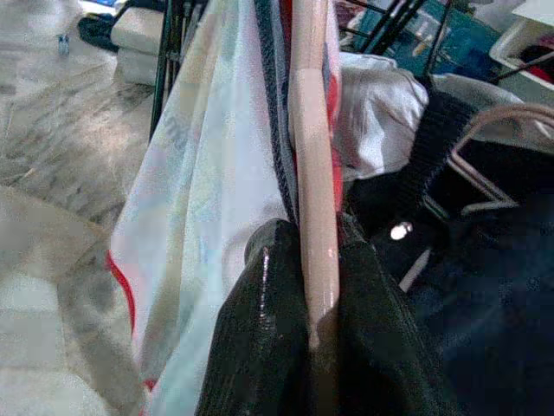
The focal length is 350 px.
The camera's distance to point (286, 107) comes out to 3.5 inches.
Of point (33, 139) and point (255, 273), nearest the camera position is point (255, 273).
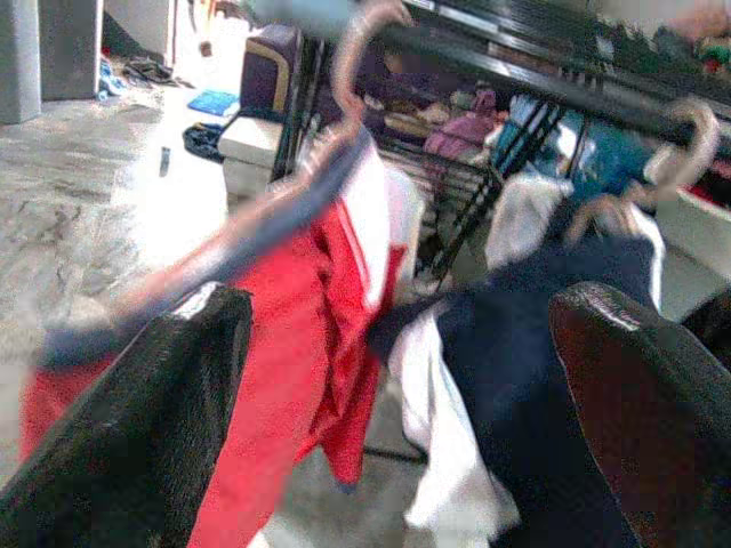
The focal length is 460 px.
The camera's distance to point (328, 256) comes out to 12.5 inches.
Of point (147, 329) and point (424, 335), nearest the camera position is point (147, 329).
